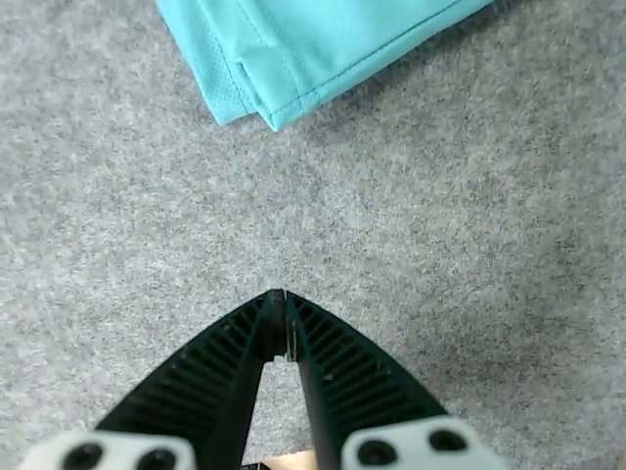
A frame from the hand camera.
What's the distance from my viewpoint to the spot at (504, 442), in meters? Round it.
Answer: 0.22
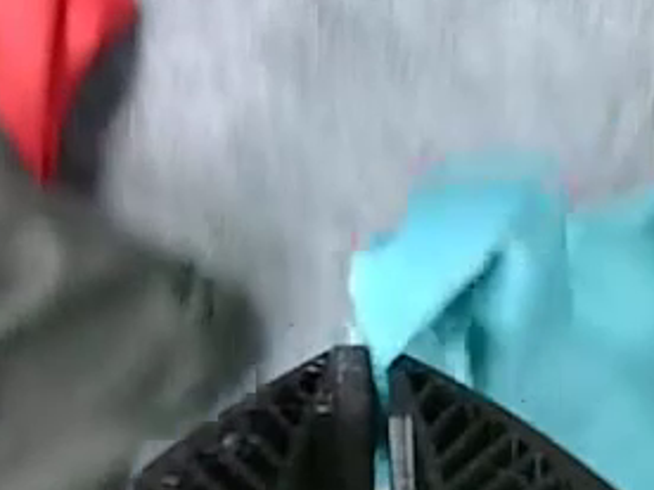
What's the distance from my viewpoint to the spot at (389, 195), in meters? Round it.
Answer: 0.23
